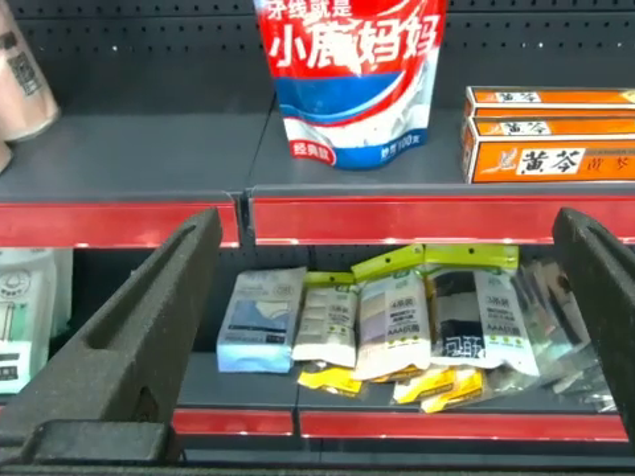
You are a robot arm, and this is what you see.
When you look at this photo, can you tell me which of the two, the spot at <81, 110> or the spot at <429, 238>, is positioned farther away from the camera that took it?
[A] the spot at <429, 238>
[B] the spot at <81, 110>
B
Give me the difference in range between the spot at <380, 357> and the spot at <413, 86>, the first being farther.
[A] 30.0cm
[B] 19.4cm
A
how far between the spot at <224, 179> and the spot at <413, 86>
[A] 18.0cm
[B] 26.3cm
A
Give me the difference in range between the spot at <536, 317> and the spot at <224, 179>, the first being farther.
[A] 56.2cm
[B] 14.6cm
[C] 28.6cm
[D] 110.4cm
C
